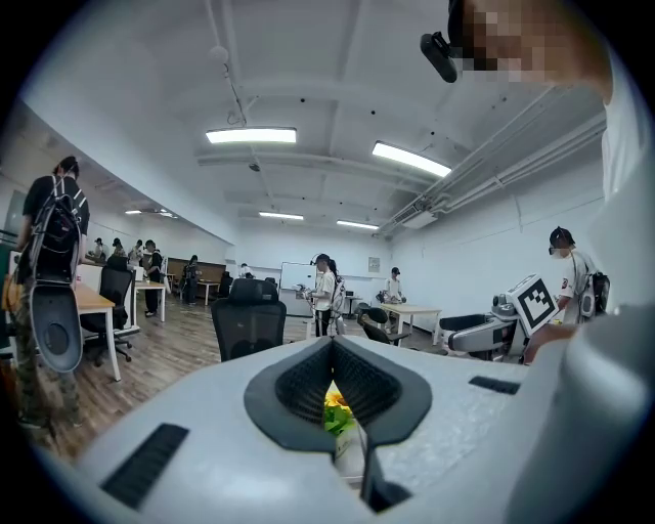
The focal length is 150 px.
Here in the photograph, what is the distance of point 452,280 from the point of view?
3024 mm

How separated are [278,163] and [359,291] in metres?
4.747

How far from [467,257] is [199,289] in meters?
8.321

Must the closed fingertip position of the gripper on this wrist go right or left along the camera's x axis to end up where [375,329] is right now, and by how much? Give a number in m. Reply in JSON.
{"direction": "right", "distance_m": 0.357}

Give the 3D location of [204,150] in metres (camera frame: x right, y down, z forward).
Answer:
(-2.736, -2.402, 2.418)

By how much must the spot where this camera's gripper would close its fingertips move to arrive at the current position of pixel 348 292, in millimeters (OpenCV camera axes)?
(688, 1091, 5311)

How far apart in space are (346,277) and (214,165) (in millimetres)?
5180

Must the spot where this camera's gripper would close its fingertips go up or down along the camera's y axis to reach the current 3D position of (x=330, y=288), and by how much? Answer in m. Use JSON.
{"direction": "down", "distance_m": 0.316}

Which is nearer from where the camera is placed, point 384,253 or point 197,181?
point 197,181

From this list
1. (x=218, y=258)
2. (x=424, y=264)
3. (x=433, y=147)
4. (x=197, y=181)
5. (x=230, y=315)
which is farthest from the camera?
(x=218, y=258)

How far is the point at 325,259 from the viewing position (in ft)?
7.053

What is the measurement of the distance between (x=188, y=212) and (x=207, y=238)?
253.4 cm

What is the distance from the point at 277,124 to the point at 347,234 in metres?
4.225

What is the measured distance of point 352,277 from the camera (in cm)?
564.8

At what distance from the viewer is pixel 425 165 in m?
1.800

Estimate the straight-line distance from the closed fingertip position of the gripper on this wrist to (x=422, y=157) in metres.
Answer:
2.482

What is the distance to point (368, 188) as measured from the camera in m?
3.716

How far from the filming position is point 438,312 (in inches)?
108.24

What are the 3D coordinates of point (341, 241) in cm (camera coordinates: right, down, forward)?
(46.0, -71.5, 570.8)

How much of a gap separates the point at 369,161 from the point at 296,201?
245.4 centimetres

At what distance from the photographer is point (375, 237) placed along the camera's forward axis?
5.867 metres

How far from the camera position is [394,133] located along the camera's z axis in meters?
2.142

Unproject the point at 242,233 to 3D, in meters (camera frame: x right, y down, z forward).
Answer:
(-3.284, -0.998, 5.367)

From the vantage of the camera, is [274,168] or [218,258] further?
[218,258]

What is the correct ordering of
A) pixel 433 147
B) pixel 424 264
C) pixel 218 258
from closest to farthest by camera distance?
pixel 433 147 < pixel 424 264 < pixel 218 258

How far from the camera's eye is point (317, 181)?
11.921 ft

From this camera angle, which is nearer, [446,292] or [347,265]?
[446,292]
